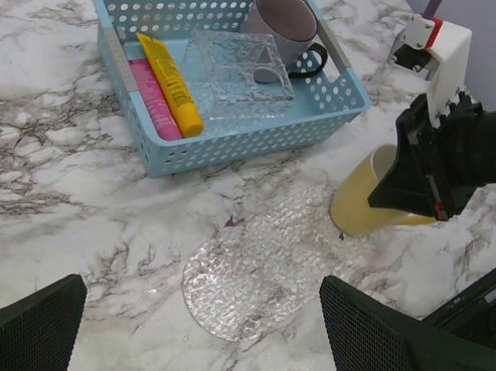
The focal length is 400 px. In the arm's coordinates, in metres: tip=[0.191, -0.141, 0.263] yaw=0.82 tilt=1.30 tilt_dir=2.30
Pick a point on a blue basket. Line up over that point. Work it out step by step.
Blue basket: pixel (166, 14)
Spot straight below the gripper: (124, 358)
Gap right in the image ≈ 0.005 m
Gap up in the image ≈ 0.402 m
Image right, in the arm's axes = (cos(yaw), sin(yaw)) = (cos(0.82), sin(0.82)) = (0.682, 0.731)
Image up, in the arm's axes = (-sin(yaw), cos(yaw)) = (-0.731, 0.682)
Move = gap right × image right + gap up × image up = 0.005 × (0.682, 0.731) + 0.402 × (-0.731, 0.682) = (-0.290, 0.278) m
Goal = tip + move = (0.191, -0.141) + (-0.290, 0.278) = (-0.099, 0.137) m
Distance to move = √((-0.290)² + 0.278²) = 0.402 m
Lined up to begin with (within 0.02 m)? 0.402 ≥ 0.02, so no
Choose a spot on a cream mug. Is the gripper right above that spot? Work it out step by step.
Cream mug: pixel (353, 215)
Spot straight below the gripper: (124, 358)
Gap right in the image ≈ 0.247 m
Gap up in the image ≈ 0.169 m
Image right, in the arm's axes = (cos(yaw), sin(yaw)) = (cos(0.82), sin(0.82)) = (0.682, 0.731)
Image up, in the arm's axes = (-sin(yaw), cos(yaw)) = (-0.731, 0.682)
Move = gap right × image right + gap up × image up = 0.247 × (0.682, 0.731) + 0.169 × (-0.731, 0.682) = (0.045, 0.296) m
Goal = tip + move = (0.191, -0.141) + (0.045, 0.296) = (0.236, 0.155) m
Distance to move = √(0.045² + 0.296²) = 0.299 m
Lined up (within 0.02 m)? 0.299 ≥ 0.02, so no
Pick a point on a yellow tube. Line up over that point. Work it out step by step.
Yellow tube: pixel (186, 114)
Spot straight below the gripper: (124, 358)
Gap right in the image ≈ 0.039 m
Gap up in the image ≈ 0.266 m
Image right, in the arm's axes = (cos(yaw), sin(yaw)) = (cos(0.82), sin(0.82)) = (0.682, 0.731)
Image up, in the arm's axes = (-sin(yaw), cos(yaw)) = (-0.731, 0.682)
Move = gap right × image right + gap up × image up = 0.039 × (0.682, 0.731) + 0.266 × (-0.731, 0.682) = (-0.168, 0.210) m
Goal = tip + move = (0.191, -0.141) + (-0.168, 0.210) = (0.023, 0.069) m
Distance to move = √((-0.168)² + 0.210²) = 0.269 m
Lined up to begin with (within 0.02 m)? 0.269 ≥ 0.02, so no
